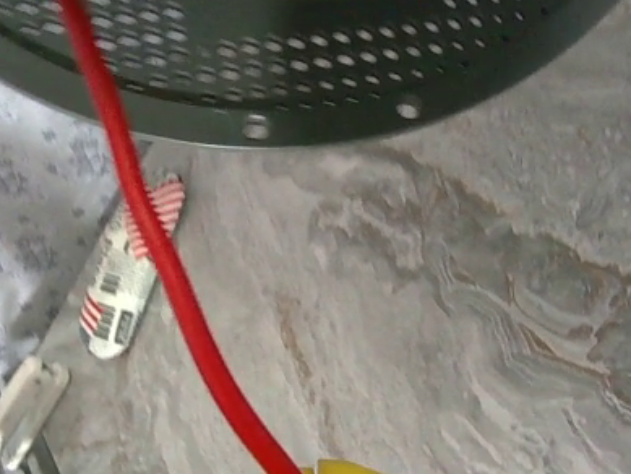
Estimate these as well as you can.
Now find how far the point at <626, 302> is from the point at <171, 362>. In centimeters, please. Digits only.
31.4
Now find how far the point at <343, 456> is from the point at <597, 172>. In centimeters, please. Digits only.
17.9
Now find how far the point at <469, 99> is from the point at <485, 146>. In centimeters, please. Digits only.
21.5
